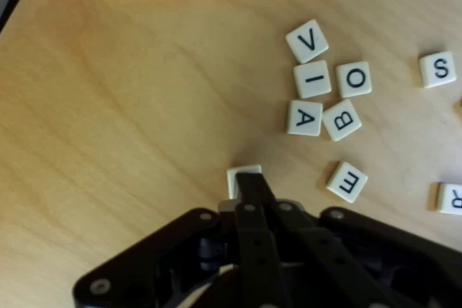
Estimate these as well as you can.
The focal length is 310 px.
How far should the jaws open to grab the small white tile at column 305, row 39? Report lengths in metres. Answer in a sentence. Edge to edge, the small white tile at column 305, row 39 spans 0.020 metres.
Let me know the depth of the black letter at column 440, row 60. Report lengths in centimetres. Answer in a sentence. Relative to the camera, the black letter at column 440, row 60 sits at a depth of 18.5 centimetres.
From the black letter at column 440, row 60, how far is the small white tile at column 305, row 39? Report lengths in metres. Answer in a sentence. The actual distance between the black letter at column 440, row 60 and the small white tile at column 305, row 39 is close to 0.085 metres.
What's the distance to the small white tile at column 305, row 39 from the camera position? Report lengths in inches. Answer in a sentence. The small white tile at column 305, row 39 has a depth from the camera of 6.8 inches.
